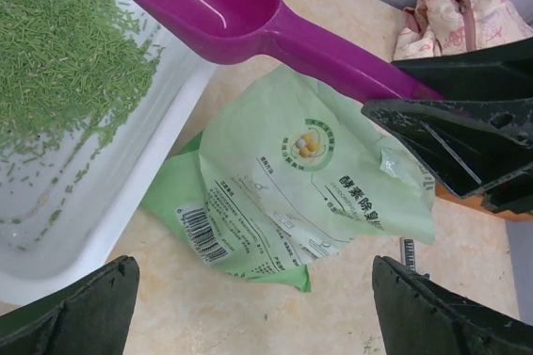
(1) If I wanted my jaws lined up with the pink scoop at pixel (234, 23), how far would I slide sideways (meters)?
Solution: Left by 0.012 m
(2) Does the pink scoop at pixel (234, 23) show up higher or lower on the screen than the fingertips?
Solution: Higher
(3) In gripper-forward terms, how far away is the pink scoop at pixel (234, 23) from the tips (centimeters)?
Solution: Approximately 17.0 cm
